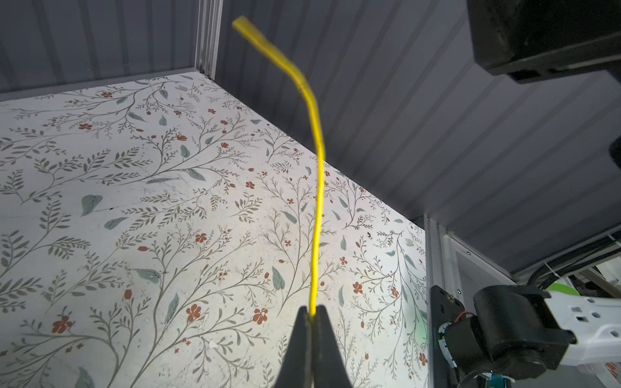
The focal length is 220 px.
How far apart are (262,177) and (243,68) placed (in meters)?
0.346

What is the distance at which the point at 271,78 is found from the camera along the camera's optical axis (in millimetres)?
577

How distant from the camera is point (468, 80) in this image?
42.1 cm

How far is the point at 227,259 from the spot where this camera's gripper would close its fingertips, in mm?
235

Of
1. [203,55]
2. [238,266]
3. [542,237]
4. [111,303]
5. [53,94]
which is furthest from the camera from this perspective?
[203,55]

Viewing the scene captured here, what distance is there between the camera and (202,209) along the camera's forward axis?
32.9cm

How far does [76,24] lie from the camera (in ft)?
1.186

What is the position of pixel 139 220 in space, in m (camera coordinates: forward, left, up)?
(0.281, 0.222, -0.032)

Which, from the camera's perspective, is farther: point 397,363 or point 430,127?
point 430,127

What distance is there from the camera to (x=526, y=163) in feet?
1.481

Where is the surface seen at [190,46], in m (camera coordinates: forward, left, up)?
(0.569, 0.314, 0.360)

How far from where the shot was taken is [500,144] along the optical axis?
452 millimetres

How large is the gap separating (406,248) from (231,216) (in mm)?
364

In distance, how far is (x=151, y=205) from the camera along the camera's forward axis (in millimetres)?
300

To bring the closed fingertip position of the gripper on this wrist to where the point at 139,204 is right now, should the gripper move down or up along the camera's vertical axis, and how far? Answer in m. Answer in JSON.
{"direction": "up", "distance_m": 0.038}

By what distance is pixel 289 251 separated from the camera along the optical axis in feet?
1.138

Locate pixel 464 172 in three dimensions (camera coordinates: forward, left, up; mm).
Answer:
(506, -357, 46)

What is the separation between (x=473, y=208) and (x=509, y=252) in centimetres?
15.3

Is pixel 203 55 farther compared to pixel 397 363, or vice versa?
pixel 203 55

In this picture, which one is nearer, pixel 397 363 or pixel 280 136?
pixel 397 363

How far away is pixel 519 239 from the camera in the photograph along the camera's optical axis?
1.750 feet

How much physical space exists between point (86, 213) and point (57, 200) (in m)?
0.033

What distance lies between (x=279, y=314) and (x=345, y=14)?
1.736 ft

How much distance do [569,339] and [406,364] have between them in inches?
7.12

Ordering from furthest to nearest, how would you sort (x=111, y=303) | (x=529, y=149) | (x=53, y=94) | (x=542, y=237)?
(x=542, y=237)
(x=529, y=149)
(x=53, y=94)
(x=111, y=303)

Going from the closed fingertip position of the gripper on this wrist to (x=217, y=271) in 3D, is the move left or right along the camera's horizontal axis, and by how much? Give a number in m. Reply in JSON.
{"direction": "left", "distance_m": 0.120}

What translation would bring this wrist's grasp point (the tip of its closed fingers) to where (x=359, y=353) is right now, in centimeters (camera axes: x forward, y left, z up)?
(19.9, -6.6, -15.0)
